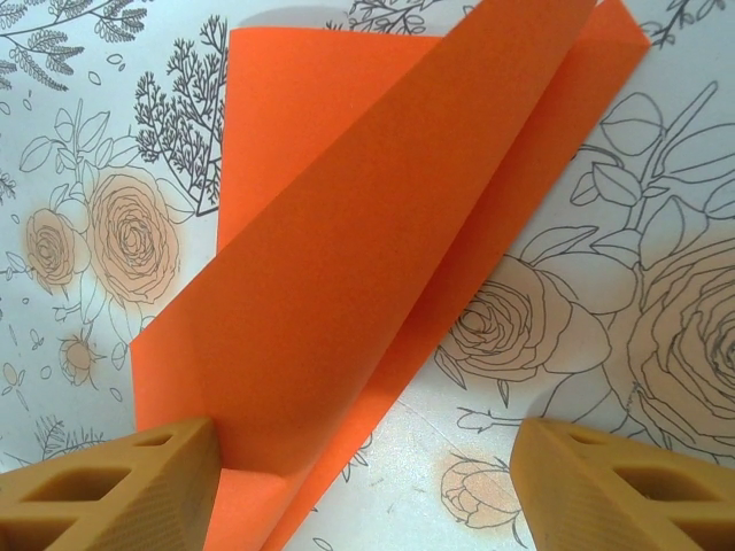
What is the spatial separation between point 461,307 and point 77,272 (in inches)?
5.03

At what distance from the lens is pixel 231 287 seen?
0.09 meters

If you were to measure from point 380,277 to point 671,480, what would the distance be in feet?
0.19

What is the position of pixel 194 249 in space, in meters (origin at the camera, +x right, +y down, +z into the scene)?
(-0.047, -0.007, 0.123)

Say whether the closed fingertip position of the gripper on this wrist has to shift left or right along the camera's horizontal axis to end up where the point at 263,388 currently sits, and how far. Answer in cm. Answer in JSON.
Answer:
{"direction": "left", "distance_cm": 2.1}

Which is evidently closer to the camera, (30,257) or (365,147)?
(365,147)

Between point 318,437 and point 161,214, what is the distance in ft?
0.25

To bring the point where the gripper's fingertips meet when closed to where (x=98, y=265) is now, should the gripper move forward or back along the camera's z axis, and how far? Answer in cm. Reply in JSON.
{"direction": "forward", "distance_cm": 4.9}

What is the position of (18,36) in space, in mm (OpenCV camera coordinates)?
(-108, -74, 139)

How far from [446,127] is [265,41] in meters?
0.05

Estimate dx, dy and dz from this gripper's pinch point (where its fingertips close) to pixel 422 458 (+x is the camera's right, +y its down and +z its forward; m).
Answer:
(0.012, 0.008, 0.010)

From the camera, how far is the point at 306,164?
0.10 meters

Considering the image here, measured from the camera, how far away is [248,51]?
0.328 feet

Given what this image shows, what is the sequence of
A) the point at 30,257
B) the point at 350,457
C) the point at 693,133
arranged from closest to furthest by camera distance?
the point at 693,133, the point at 350,457, the point at 30,257

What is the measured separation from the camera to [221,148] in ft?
0.37

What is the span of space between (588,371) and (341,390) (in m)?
0.05

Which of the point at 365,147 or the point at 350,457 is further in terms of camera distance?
the point at 350,457

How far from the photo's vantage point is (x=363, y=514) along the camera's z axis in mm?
113

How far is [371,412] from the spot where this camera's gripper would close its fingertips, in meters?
0.01

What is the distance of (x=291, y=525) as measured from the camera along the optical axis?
0.12m

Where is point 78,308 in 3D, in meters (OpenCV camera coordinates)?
(-0.098, 0.011, 0.151)

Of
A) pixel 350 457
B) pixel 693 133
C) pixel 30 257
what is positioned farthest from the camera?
pixel 30 257

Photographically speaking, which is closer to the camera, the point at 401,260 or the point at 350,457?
the point at 401,260

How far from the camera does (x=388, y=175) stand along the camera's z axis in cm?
7.7

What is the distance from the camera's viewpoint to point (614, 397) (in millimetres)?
83

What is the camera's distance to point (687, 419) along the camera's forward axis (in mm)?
79

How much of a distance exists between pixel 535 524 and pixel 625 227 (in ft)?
0.20
